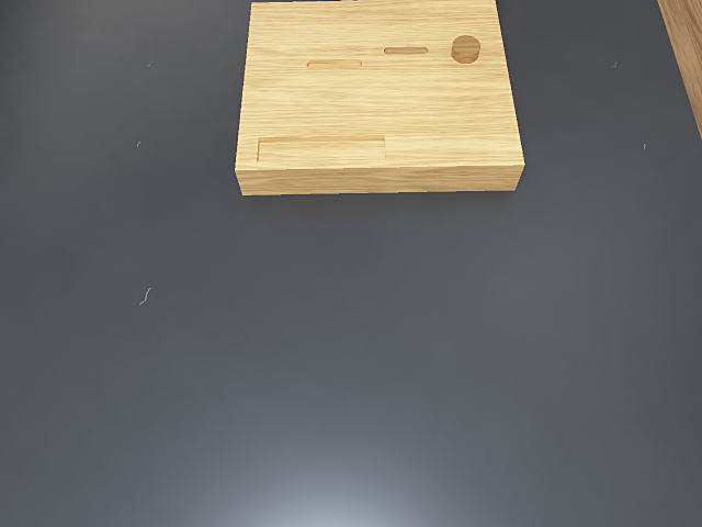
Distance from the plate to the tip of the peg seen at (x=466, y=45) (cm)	0.8
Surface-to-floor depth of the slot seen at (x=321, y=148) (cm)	0.6
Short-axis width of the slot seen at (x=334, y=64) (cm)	1.0
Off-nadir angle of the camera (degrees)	28
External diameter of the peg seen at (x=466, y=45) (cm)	2.1
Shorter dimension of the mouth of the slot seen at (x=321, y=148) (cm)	2.1
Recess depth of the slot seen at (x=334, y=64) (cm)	0.4
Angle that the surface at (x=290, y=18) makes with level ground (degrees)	0
